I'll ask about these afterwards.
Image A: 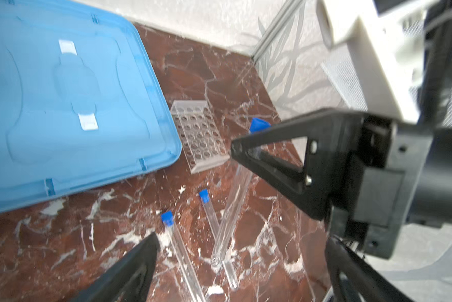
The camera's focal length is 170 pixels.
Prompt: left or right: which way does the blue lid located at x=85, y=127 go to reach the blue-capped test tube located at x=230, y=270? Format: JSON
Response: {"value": "right"}

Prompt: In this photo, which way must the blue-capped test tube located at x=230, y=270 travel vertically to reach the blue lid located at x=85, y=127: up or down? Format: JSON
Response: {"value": "up"}

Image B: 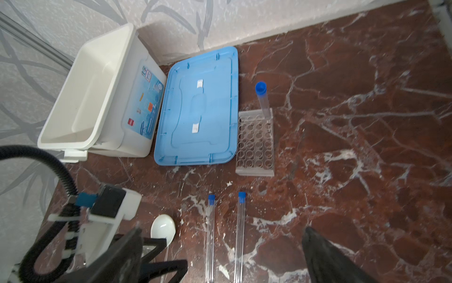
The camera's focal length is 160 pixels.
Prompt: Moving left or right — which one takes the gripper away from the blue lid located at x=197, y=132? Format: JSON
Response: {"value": "right"}

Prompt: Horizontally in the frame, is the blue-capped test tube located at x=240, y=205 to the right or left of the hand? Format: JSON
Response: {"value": "right"}

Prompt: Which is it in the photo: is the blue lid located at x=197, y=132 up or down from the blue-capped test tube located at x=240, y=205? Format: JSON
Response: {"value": "up"}

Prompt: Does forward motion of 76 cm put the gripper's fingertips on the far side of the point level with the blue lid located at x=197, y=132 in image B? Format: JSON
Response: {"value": true}

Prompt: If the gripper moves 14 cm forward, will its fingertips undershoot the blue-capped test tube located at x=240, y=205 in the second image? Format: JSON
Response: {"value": true}

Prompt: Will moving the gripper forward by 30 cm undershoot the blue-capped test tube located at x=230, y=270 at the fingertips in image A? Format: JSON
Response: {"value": false}

